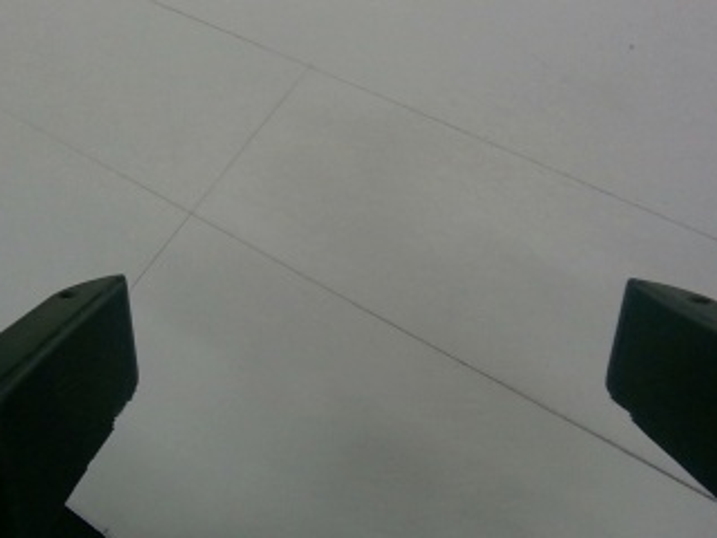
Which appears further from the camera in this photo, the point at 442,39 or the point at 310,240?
the point at 442,39

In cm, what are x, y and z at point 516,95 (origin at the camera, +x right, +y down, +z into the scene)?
(7.2, -7.9, 22.7)

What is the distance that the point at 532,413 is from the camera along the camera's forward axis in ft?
0.565

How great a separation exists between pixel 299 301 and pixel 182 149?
0.090 meters

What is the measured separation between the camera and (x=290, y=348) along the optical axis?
179mm

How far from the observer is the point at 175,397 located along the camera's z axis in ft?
0.559

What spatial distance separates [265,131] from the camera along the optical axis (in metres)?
0.217

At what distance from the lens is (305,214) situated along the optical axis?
20.1cm

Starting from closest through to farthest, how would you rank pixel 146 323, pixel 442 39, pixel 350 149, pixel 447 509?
pixel 447 509
pixel 146 323
pixel 350 149
pixel 442 39

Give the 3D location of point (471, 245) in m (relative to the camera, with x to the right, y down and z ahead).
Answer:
(0.044, -0.009, 0.197)

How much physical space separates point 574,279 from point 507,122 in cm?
7.7

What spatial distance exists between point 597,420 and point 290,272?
121 mm

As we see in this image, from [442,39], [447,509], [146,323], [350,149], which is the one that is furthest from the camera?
[442,39]

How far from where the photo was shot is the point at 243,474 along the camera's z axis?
0.529ft

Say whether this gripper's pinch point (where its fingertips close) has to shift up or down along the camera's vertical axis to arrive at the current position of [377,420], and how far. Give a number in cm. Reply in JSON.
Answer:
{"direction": "down", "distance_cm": 4.6}

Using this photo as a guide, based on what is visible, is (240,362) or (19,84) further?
(19,84)

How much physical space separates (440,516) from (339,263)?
9.5 centimetres

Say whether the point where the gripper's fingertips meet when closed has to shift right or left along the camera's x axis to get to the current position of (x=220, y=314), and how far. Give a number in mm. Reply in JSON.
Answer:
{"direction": "left", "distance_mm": 53}

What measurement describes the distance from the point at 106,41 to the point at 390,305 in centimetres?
19.7

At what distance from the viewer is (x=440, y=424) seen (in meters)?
0.170

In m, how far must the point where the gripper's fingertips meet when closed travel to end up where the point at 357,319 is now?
0.072

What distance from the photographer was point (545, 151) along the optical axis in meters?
0.215

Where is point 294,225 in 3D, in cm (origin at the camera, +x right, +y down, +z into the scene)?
(-2.6, -1.8, 19.9)

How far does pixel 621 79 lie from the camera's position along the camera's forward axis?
23.2cm

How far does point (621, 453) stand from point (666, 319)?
0.107m

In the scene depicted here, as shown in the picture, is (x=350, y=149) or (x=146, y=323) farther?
(x=350, y=149)

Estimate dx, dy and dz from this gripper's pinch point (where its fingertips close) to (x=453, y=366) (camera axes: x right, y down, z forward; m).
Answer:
(0.033, 0.029, 0.065)
